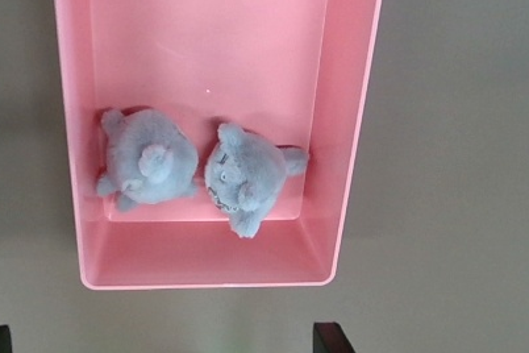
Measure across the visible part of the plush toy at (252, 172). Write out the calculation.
Real size ≈ 9.0 cm
Edges: (231, 229), (265, 140)
Size in the image = √((265 - 231)² + (229 - 140)²) = 95 px
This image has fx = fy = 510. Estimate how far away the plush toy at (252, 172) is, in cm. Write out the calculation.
Distance = focal length × real size / size in the image = 510 × 9.0 / 95 = 48.3 cm
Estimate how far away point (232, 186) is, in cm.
46.9
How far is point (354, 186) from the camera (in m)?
0.56
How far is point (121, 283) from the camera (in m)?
0.48
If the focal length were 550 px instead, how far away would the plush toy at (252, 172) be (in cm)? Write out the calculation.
Distance = focal length × real size / size in the image = 550 × 9.0 / 95 = 52.1 cm
